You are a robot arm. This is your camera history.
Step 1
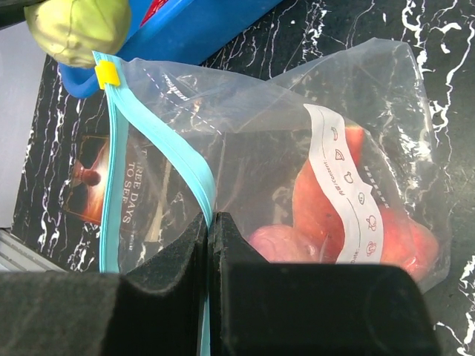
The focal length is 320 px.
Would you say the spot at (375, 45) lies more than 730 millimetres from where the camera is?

No.

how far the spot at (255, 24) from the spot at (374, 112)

194 millimetres.

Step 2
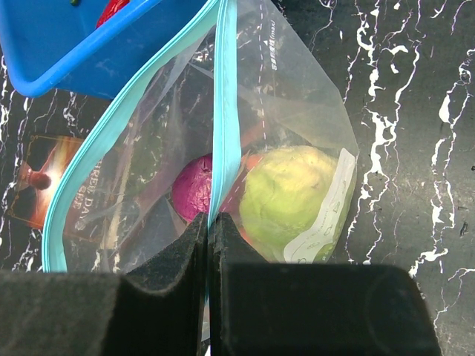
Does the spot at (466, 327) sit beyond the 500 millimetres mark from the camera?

No.

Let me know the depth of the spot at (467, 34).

314 millimetres.

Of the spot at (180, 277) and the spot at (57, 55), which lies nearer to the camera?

The spot at (180, 277).

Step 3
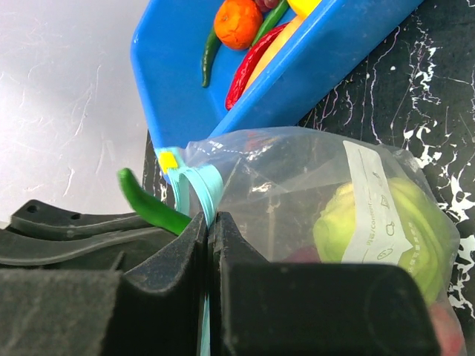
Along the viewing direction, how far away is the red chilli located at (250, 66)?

458 millimetres.

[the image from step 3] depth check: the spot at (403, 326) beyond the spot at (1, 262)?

No.

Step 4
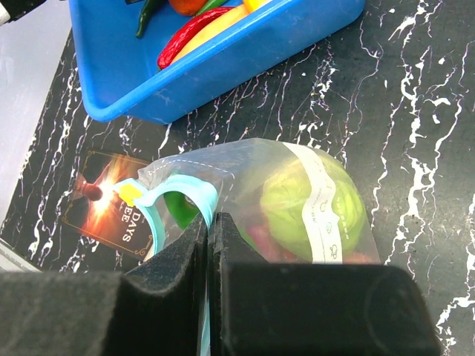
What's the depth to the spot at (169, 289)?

59 millimetres.

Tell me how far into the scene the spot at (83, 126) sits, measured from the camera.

598 millimetres.

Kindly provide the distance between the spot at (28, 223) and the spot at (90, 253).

189 millimetres.

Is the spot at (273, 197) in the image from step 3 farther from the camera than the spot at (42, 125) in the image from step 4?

No.

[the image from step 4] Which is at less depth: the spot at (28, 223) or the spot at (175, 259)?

The spot at (175, 259).

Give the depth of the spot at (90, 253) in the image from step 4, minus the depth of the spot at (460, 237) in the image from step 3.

251 millimetres.

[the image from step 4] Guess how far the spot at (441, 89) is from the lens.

358 millimetres.

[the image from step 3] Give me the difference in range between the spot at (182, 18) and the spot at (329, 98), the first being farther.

128 millimetres.

